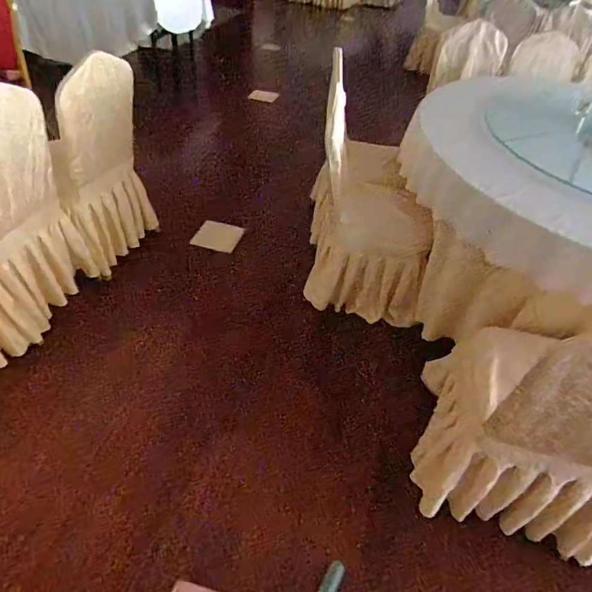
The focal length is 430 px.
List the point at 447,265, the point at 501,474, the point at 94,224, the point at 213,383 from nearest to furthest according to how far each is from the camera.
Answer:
the point at 501,474, the point at 447,265, the point at 94,224, the point at 213,383

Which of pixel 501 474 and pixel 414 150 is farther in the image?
pixel 414 150

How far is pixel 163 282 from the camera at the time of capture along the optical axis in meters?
2.37

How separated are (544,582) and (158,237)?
2245 millimetres

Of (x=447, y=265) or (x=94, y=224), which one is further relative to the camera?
(x=94, y=224)

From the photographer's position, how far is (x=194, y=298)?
7.892 feet

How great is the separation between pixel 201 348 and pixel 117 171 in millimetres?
997

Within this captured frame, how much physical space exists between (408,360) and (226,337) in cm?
99.2

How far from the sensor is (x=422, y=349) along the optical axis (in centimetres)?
197.6

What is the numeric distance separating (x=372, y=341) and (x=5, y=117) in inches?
67.65

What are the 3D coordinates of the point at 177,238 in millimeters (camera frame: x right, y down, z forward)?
(-669, -327, 2425)

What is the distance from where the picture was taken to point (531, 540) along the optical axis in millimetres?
1382

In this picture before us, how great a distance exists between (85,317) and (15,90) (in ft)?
3.38

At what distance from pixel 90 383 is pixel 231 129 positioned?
1723 mm

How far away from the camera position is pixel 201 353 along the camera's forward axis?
2348mm

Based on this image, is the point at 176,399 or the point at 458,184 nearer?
the point at 458,184

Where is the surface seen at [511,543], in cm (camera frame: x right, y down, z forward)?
(70.0, 80.5, 139.4)

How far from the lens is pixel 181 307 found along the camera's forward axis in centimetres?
238.0

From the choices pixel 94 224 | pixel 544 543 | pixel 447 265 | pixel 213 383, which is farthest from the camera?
pixel 213 383

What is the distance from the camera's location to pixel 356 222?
6.687 ft

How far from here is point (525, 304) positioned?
1596 millimetres

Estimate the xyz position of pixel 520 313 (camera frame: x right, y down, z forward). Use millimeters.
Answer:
(861, 68, 1647)

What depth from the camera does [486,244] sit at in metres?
1.58
